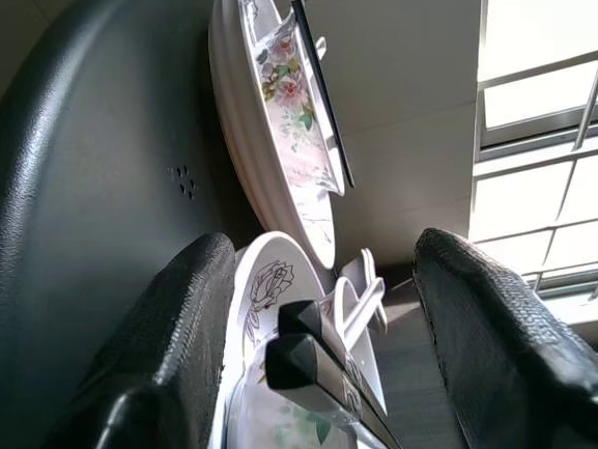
Which is nearer to the camera, would you say: point (473, 84) or point (61, 95)? Answer: point (61, 95)
Can you tell me whether point (433, 242) or point (255, 219) is closer to the camera? Answer: point (433, 242)
Is the camera more than 7 inches away from point (0, 251)? Answer: No.
Ranking point (188, 357) and point (241, 107) by distance from the camera, which comes out farther? Answer: point (241, 107)
How much distance lies between point (61, 95) and point (241, 107), point to point? Answer in inches. Leave out the unit. Answer: 4.5
